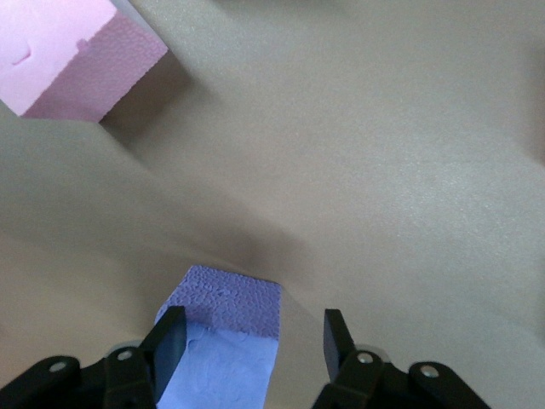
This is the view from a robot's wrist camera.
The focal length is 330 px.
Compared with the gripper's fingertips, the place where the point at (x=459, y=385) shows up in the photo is lower.
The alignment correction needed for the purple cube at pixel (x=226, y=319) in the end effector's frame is 0.013 m to the left and 0.010 m up.
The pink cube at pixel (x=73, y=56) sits 0.143 m from the gripper's fingertips.
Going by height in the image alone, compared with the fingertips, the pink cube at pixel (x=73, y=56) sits higher.
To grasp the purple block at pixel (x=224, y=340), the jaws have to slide left.
